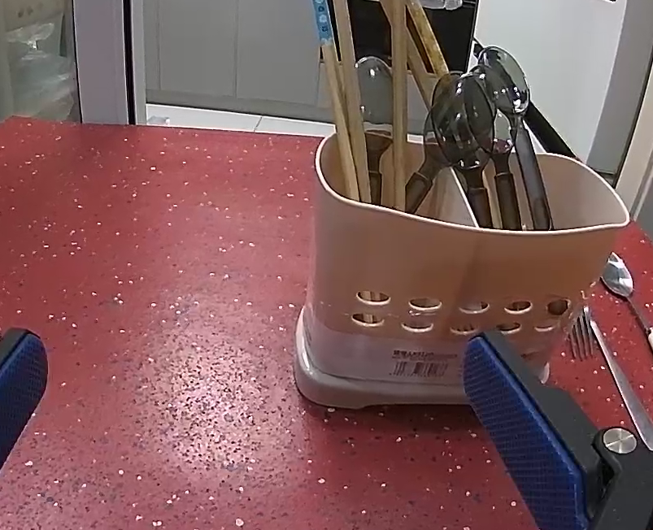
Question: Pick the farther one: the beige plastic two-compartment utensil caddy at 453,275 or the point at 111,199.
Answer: the point at 111,199

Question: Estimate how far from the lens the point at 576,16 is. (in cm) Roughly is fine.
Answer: 65 centimetres

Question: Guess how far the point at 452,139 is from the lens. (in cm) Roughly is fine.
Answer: 25 centimetres

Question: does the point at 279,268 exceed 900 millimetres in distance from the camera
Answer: no

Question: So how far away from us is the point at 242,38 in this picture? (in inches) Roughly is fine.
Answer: 71 inches

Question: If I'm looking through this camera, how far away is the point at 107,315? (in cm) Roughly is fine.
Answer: 31 centimetres

